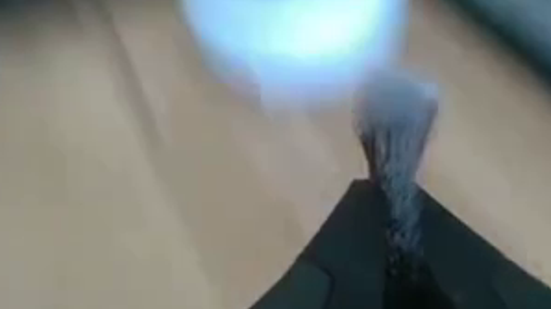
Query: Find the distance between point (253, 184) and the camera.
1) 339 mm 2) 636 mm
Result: 1
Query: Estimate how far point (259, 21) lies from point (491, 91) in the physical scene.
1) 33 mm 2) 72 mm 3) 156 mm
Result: 3
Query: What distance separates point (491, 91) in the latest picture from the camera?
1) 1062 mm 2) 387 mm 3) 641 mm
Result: 2
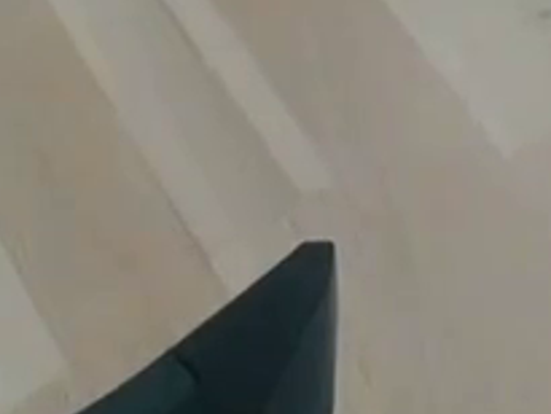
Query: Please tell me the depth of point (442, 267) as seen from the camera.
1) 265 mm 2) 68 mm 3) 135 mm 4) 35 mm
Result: 1
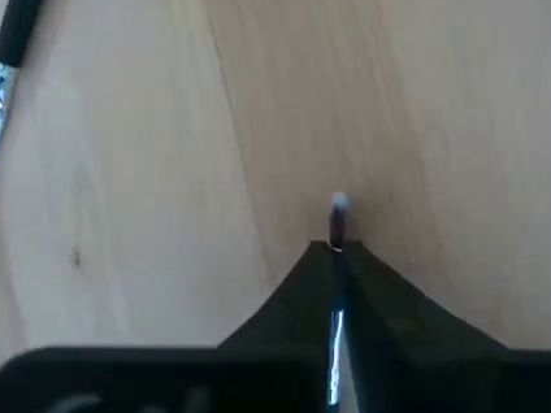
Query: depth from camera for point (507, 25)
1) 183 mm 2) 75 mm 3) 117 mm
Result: 2
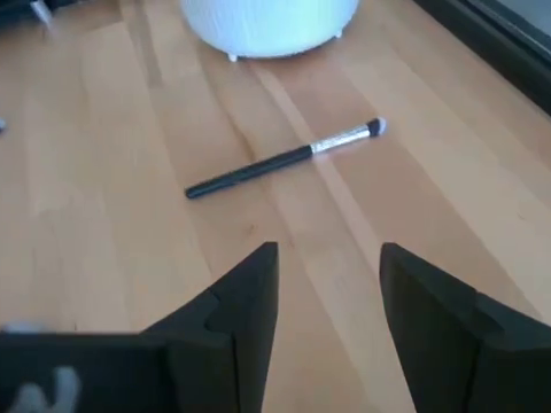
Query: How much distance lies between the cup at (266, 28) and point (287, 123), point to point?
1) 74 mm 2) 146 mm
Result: 1
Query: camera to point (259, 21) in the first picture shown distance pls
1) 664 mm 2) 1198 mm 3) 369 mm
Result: 3
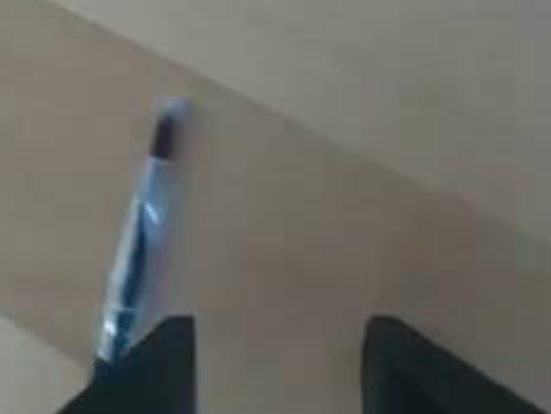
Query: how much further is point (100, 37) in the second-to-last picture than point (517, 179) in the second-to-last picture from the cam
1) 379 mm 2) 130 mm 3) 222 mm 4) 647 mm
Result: 2
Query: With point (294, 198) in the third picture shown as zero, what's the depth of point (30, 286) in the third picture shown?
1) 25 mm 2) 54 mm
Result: 1
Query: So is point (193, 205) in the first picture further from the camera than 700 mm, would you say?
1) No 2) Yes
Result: 1
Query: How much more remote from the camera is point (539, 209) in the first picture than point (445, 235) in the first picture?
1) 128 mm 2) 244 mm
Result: 2
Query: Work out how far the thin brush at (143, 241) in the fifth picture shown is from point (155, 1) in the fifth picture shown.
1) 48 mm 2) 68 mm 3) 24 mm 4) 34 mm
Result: 4
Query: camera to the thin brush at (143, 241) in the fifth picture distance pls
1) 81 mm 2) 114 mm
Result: 2
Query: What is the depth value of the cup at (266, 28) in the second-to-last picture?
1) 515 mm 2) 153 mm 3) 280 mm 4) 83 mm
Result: 3
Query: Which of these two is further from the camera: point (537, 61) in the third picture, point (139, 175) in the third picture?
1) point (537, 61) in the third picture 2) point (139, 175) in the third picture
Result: 2
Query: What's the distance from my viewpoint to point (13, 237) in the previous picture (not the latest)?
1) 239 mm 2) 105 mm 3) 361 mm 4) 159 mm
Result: 1
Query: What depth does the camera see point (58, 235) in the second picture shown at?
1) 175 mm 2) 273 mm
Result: 2
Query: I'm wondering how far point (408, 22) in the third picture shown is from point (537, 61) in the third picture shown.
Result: 25 mm
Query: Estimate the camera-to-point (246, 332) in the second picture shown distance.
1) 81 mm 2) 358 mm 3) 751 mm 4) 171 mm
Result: 1
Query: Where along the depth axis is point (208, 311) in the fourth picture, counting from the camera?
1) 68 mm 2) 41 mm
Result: 1
